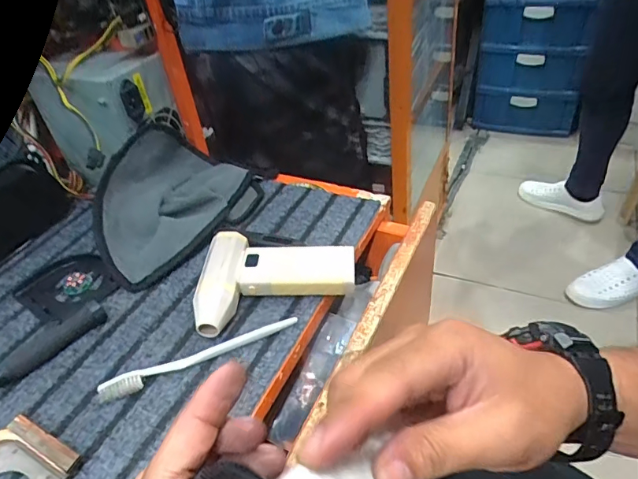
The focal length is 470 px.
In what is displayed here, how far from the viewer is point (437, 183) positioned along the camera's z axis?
1.56 metres

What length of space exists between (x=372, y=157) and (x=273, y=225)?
591 millimetres

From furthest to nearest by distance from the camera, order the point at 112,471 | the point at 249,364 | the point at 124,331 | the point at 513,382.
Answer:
the point at 124,331 → the point at 249,364 → the point at 112,471 → the point at 513,382

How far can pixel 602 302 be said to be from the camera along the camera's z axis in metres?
1.33

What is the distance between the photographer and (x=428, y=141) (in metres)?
1.38

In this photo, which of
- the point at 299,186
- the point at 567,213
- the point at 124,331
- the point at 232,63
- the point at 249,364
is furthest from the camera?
the point at 567,213

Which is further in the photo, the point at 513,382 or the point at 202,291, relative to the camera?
the point at 202,291

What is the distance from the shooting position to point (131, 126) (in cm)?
51.9

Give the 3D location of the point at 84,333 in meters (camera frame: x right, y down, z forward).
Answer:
(-0.210, 0.084, 0.421)

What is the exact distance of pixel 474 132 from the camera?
2145mm

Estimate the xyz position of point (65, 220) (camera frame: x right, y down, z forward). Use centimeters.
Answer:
(-30.1, -2.3, 55.8)

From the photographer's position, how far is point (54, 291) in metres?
0.46

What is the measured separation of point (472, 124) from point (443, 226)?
713 millimetres

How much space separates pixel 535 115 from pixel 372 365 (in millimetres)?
2154

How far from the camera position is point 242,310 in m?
0.43

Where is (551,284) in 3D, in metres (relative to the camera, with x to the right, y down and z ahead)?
(0.686, 0.134, 1.386)

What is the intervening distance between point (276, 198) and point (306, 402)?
22.9 cm

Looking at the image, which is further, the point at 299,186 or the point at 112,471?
the point at 299,186

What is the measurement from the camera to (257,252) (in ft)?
1.43

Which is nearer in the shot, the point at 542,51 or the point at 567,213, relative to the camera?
the point at 567,213

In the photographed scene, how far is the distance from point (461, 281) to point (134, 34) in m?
1.19

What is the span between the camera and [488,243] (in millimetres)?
1608

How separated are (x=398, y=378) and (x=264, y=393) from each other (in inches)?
7.96
